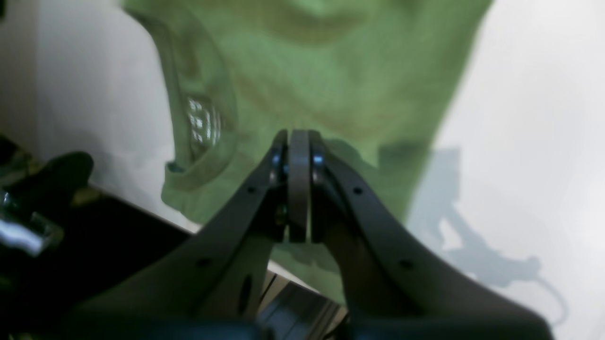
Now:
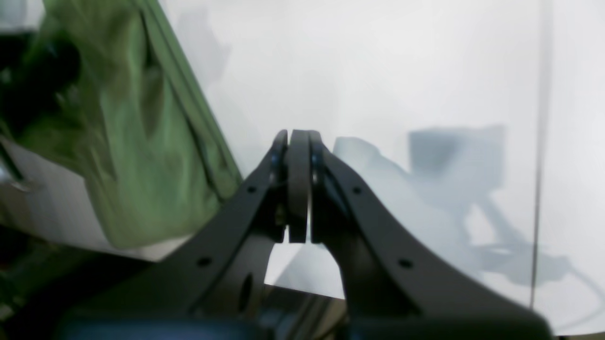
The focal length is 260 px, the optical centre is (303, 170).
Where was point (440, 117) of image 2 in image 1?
[598, 204]
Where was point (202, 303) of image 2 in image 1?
on the gripper
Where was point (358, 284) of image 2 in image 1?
on the gripper
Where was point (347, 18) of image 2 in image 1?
[538, 70]
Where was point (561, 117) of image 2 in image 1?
out of view
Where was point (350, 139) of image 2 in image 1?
[478, 191]
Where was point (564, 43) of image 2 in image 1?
out of view
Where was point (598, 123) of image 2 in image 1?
out of view
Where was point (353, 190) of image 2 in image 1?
on the gripper
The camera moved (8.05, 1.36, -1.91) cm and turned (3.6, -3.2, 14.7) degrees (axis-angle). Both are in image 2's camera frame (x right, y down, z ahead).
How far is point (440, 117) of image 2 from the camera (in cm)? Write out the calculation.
Same point in image 1: (598, 204)
Lens distortion: too large to triangulate
Depth by eye ≈ 13.5 cm
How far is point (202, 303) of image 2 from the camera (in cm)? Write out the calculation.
Same point in image 1: it moves with the camera, so can't triangulate
Depth by eye ≈ 4.8 cm
